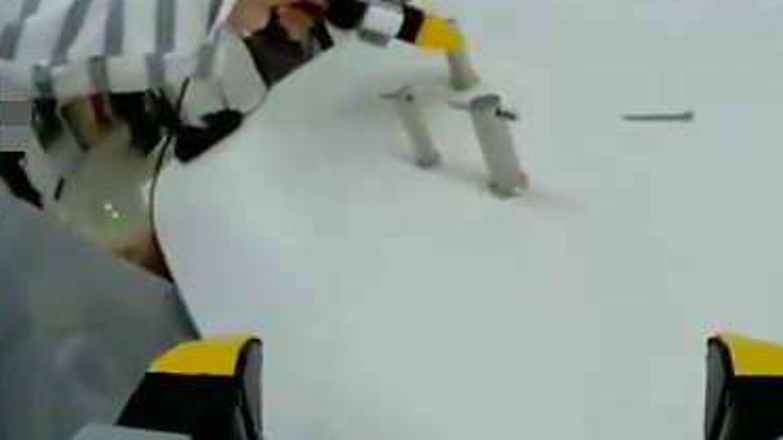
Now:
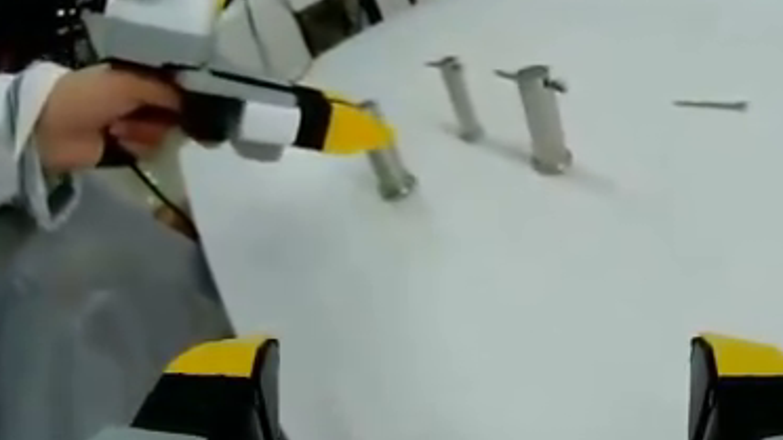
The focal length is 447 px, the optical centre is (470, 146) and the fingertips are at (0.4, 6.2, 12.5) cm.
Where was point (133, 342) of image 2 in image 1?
[121, 380]
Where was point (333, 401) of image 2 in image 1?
[319, 417]
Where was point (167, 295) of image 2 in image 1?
[146, 332]
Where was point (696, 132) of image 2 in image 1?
[650, 145]
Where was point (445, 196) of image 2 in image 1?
[405, 223]
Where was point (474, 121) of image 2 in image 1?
[430, 148]
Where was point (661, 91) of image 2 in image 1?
[612, 105]
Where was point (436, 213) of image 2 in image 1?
[399, 239]
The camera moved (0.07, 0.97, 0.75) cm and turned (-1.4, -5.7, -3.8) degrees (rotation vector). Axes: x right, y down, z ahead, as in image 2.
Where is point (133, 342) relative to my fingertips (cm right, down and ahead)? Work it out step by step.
Same point in image 1: (121, 380)
Lens distortion: too large to triangulate
Estimated depth ≈ 18.2 cm
Right of the camera ≈ -19.2 cm
Down from the camera ≈ 11.2 cm
From the fingertips = (right, down, depth) - fingertips = (-19.2, 11.2, 18.2) - (0.4, 6.2, 12.5) = (-19.6, 5.0, 5.7) cm
If I closed now, would that point be between the fingertips? no
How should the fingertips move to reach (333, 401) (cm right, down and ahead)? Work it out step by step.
Same point in image 1: (319, 417)
Lens distortion: too large to triangulate
Estimated depth ≈ 17.8 cm
Right of the camera ≈ -6.4 cm
Down from the camera ≈ 11.9 cm
From the fingertips = (right, down, depth) - fingertips = (-6.4, 11.9, 17.8) - (0.4, 6.2, 12.5) = (-6.8, 5.7, 5.3) cm
If I closed now, would that point be between the fingertips? no
